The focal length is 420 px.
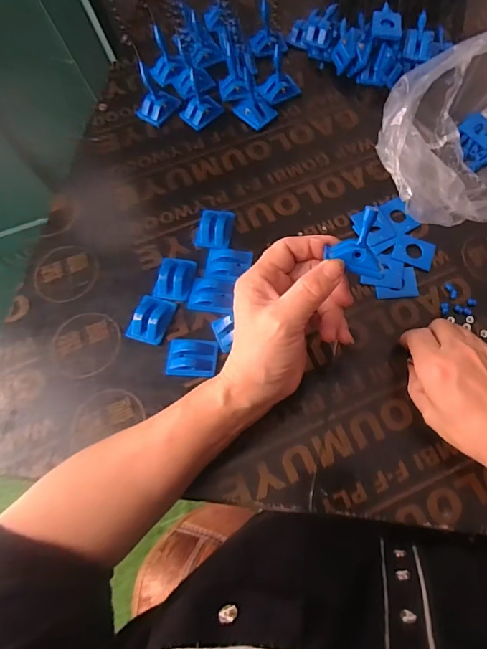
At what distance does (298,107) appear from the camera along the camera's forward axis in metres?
0.494

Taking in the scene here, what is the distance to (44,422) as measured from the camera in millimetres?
409

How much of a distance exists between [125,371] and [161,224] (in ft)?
0.535

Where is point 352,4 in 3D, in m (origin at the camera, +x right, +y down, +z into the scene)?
(0.140, -0.403, 0.504)

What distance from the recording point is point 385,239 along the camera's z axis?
0.412 m

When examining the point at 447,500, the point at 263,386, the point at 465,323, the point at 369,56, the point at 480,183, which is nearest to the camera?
the point at 263,386

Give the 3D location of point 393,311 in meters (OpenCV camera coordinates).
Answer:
(0.147, -0.013, 0.384)

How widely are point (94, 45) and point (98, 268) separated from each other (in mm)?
432

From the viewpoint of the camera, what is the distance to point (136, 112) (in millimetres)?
524

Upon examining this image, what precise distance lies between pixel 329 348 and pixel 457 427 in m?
0.137

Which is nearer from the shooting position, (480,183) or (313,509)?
(313,509)

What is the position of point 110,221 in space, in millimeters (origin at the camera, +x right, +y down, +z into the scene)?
(-135, -111, 477)

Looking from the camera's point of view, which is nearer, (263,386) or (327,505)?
(263,386)

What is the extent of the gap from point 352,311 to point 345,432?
4.56 inches

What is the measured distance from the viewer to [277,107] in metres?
0.497

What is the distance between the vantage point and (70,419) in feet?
1.328

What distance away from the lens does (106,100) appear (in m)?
0.558

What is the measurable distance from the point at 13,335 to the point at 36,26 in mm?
485

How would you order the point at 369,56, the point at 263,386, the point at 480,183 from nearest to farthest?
the point at 263,386 < the point at 480,183 < the point at 369,56

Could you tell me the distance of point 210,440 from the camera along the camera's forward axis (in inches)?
12.20

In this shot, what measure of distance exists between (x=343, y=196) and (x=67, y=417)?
1.145 feet

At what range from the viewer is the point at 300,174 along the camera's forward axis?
1.509ft
